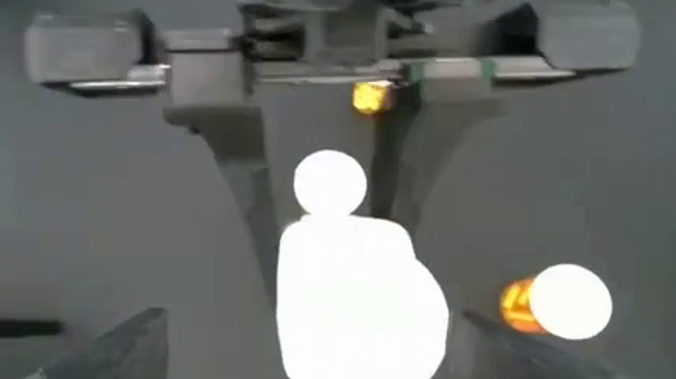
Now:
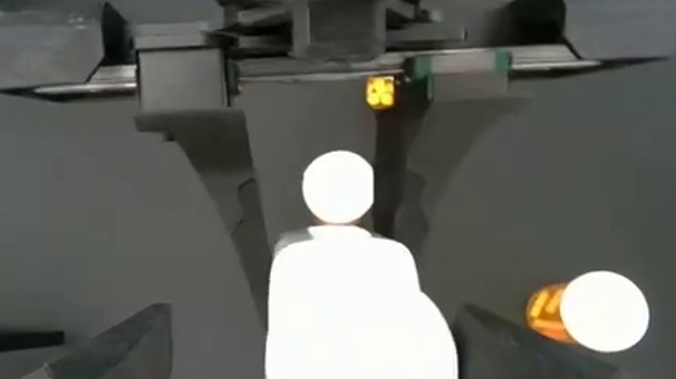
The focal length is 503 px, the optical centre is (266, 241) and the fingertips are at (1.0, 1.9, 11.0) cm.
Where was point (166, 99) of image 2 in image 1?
[193, 95]
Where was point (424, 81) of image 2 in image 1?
[418, 85]
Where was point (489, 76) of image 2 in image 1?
[476, 82]
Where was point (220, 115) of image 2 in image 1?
[241, 110]
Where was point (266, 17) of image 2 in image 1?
[285, 25]
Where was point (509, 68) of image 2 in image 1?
[493, 76]
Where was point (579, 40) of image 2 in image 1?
[553, 53]
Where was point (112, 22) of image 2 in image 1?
[146, 26]
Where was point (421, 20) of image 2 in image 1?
[416, 32]
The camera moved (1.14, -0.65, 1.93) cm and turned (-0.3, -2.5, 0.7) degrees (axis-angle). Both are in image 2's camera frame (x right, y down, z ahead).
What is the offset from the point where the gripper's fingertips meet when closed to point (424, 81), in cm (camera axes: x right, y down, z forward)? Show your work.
Match in image 1: (418, 85)
Lens distortion: small
Corrected for the turn = (418, 85) rotated by (0.3, 2.5, -0.7) degrees = (441, 78)
Disparity in x = 441 - 424 = 17 px
Pixels from centre = 441 - 266 = 175 px
Depth = (focal length * move right - pixels from centre * move ahead) / disparity = (503 * 1.14 - 175 * 1.93) / 17 = (573.42 - 337.75) / 17 = 235.67 / 17 = 13.9 cm
Right of the camera = (x - centre x) * depth / focal length = (424 - 266) * 13.9 / 503 = 4.4 cm
Down from the camera = (y - centre y) * depth / focal length = (81 - 241) * 13.9 / 503 = -4.4 cm
From the fingertips = (right, down, depth) - fingertips = (4.4, -4.4, 13.9) - (1.0, 1.9, 11.0) = (3.4, -6.3, 2.9) cm
Between the fingers? no
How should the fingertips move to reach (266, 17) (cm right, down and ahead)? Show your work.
Match in image 1: (285, 25)
Lens distortion: small
Corrected for the turn = (285, 25) rotated by (0.3, 2.5, -0.7) degrees = (304, 21)
Disparity in x = 304 - 266 = 38 px
Pixels from centre = 304 - 266 = 38 px
Depth = (focal length * move right - pixels from centre * move ahead) / disparity = (503 * 1.14 - 38 * 1.93) / 38 = (573.42 - 73.34) / 38 = 500.08 / 38 = 13.2 cm
Right of the camera = (x - centre x) * depth / focal length = (266 - 266) * 13.2 / 503 = 0.0 cm
Down from the camera = (y - centre y) * depth / focal length = (17 - 241) * 13.2 / 503 = -5.9 cm
From the fingertips = (right, down, depth) - fingertips = (0.0, -5.9, 13.2) - (1.0, 1.9, 11.0) = (-1.0, -7.8, 2.2) cm
Between the fingers? no
